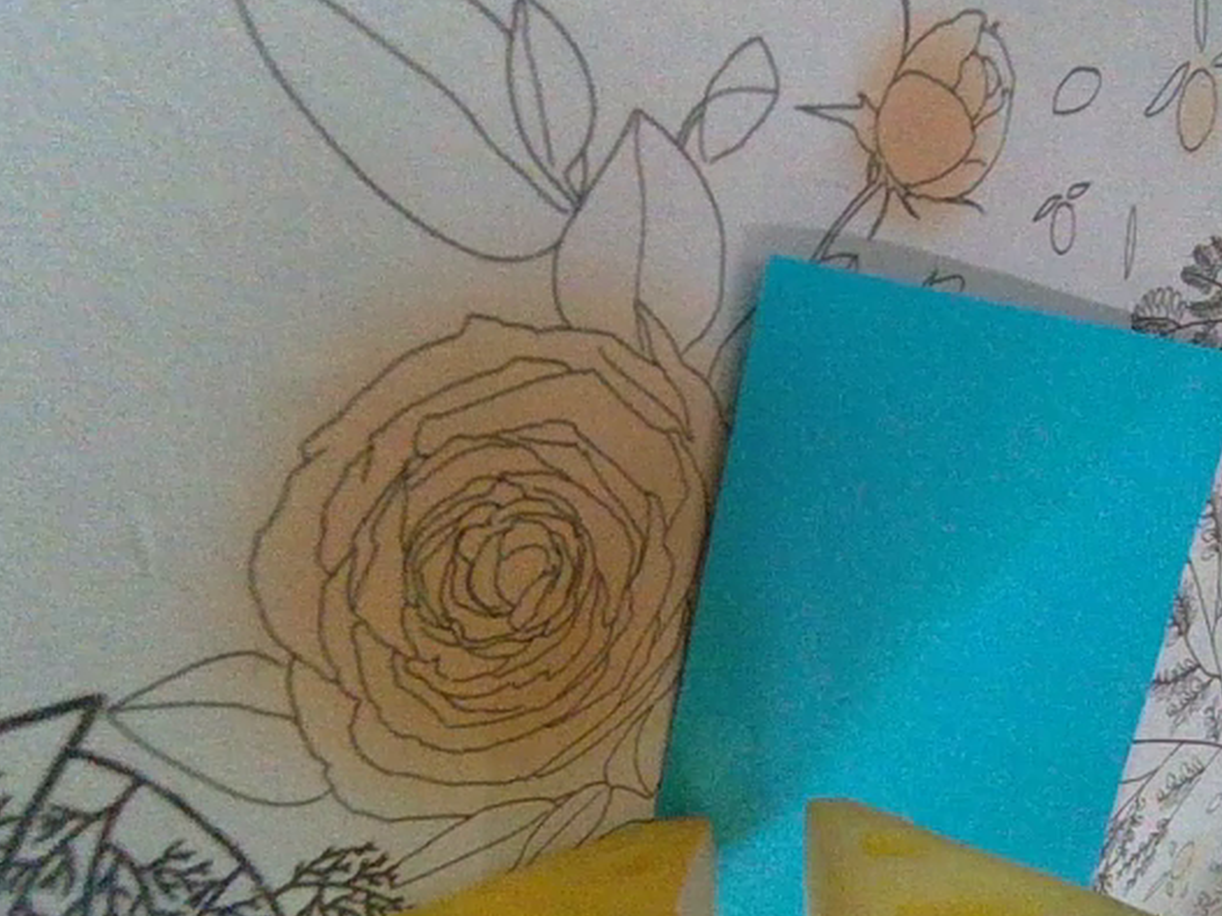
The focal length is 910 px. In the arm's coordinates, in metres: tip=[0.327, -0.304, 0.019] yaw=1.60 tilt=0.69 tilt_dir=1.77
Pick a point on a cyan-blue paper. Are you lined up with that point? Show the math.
Cyan-blue paper: pixel (963, 497)
Spot straight below the gripper: (753, 846)
Gap right in the image ≈ 0.020 m
Gap up in the image ≈ 0.035 m
Image right, in the arm's axes = (cos(yaw), sin(yaw)) = (cos(1.60), sin(1.60)) = (-0.029, 1.000)
Image up, in the arm's axes = (-sin(yaw), cos(yaw)) = (-1.000, -0.029)
Move = gap right × image right + gap up × image up = 0.020 × (-0.029, 1.000) + 0.035 × (-1.000, -0.029) = (-0.036, 0.019) m
Goal = tip + move = (0.327, -0.304) + (-0.036, 0.019) = (0.291, -0.285) m
Distance to move = √((-0.036)² + 0.019²) = 0.041 m
Lined up (within 0.02 m)? 0.041 ≥ 0.02, so no
